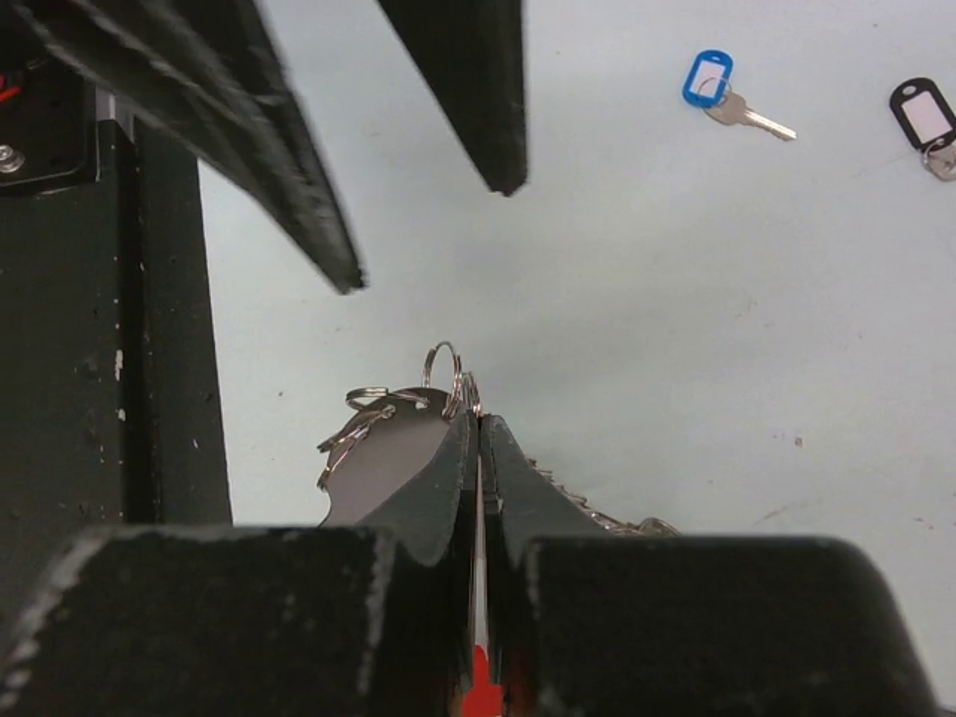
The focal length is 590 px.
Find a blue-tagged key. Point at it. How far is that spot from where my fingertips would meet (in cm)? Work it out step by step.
Where the fingertips would meet: at (480, 428), depth ≈ 14.9 cm
Blue-tagged key: at (708, 81), depth ≈ 33.9 cm
Forward = object depth - fingertip depth = 33.9 - 14.9 = 19.0 cm
Right of the fingertips ≈ 13.2 cm
Down from the fingertips ≈ -18.1 cm
Distance = sqrt(forward^2 + right^2 + down^2) = sqrt(19.0^2 + 13.2^2 + (-18.1)^2) = 29.4 cm
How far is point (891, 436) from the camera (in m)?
0.264
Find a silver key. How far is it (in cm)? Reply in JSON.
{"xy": [732, 111], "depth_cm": 33.4}
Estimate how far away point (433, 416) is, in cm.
15.9
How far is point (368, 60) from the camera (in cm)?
34.2
